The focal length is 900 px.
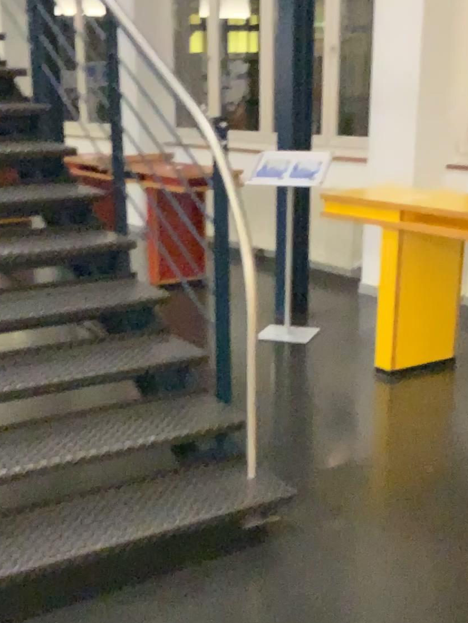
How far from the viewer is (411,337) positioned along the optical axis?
4.68 m

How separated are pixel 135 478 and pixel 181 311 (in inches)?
30.0

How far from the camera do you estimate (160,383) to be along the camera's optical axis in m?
3.62

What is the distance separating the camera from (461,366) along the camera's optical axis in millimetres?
4777

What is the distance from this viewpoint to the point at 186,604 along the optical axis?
8.40ft

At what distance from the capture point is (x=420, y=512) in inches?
124

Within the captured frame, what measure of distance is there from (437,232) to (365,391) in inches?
32.7

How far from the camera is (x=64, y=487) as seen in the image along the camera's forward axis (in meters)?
3.08

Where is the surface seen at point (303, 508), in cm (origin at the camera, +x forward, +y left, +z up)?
(317, -25, -71)

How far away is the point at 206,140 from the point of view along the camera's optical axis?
3.17m

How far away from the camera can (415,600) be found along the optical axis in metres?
2.58

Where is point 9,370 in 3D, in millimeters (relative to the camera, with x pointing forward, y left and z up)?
(3168, 801, -211)

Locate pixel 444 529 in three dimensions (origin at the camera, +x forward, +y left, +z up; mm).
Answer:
(3021, -717, -740)

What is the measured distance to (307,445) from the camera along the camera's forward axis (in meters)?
3.70
